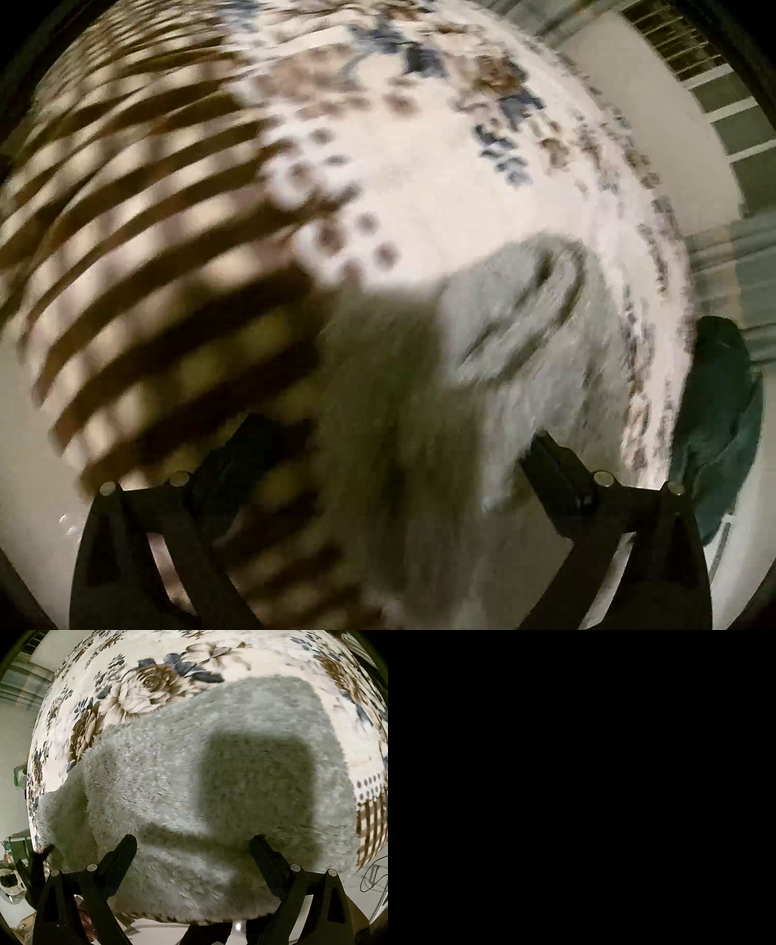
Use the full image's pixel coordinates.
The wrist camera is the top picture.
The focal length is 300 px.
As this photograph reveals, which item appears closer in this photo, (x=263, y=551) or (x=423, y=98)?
(x=263, y=551)

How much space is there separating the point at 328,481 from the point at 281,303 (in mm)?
84

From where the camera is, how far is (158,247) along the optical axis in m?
0.100

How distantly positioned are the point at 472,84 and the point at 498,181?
0.137m

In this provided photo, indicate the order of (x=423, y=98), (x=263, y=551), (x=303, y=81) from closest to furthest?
(x=263, y=551)
(x=303, y=81)
(x=423, y=98)

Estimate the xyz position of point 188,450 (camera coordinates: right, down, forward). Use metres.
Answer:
(-0.086, 0.053, 0.096)

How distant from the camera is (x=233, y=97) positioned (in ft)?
0.387

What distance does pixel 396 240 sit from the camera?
154 mm

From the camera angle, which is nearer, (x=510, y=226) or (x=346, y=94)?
(x=346, y=94)

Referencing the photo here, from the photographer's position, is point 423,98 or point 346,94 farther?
point 423,98

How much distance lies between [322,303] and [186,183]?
0.095 metres

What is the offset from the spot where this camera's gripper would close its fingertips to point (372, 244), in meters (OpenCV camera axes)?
(-0.009, -0.077, 0.017)

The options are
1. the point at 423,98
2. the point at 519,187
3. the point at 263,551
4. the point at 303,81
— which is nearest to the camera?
the point at 263,551

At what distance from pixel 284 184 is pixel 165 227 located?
2.50 inches

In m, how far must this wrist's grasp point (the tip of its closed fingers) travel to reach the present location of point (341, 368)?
0.027

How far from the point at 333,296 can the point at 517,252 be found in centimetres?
13.1

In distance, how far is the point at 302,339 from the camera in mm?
126

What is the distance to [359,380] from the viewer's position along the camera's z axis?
13.4 cm

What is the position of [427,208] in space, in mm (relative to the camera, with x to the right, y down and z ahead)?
(22, -70, 163)

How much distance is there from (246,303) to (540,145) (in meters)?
0.331

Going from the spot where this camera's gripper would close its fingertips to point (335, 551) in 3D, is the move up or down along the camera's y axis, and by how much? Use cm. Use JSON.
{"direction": "down", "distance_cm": 7.7}

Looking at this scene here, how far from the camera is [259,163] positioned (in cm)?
12.5

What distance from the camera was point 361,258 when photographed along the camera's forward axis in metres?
0.144

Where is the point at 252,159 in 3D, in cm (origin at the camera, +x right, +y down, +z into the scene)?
(-7.2, -8.7, 12.3)

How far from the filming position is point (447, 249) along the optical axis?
0.164 metres

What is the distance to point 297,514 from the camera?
11.2cm

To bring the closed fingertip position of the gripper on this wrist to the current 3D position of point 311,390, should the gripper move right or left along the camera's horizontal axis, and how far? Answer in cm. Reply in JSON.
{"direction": "left", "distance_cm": 3.5}
